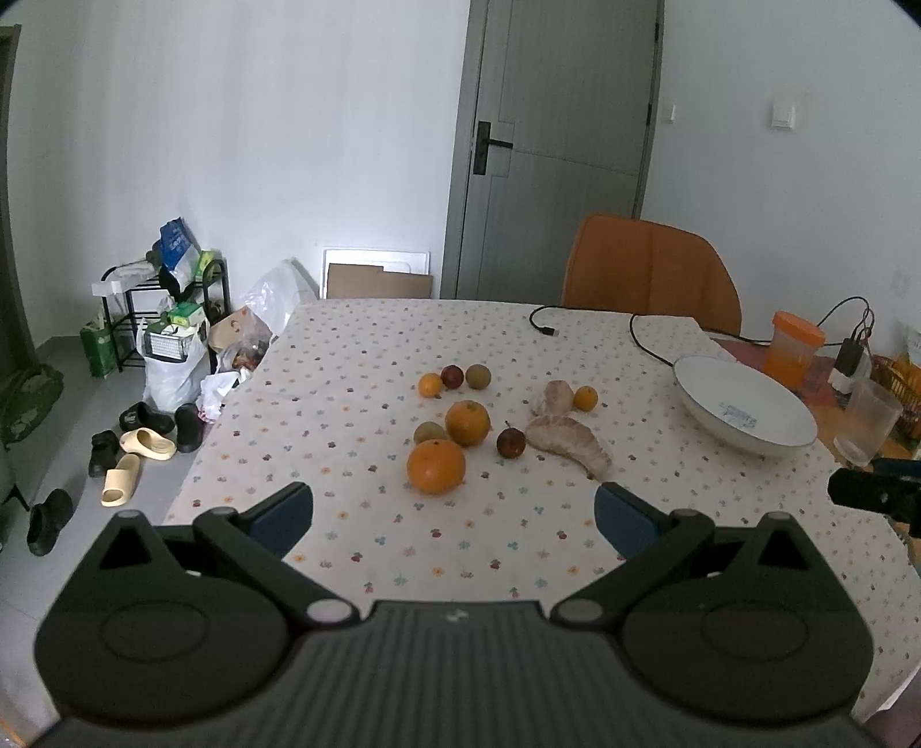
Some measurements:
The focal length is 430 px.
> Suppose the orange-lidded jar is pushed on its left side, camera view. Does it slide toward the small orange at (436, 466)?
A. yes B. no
B.
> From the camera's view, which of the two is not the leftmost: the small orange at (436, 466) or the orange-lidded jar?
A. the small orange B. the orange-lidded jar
B.
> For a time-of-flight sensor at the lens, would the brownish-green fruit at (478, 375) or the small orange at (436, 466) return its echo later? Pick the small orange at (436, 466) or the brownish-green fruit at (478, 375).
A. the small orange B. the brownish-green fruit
B.
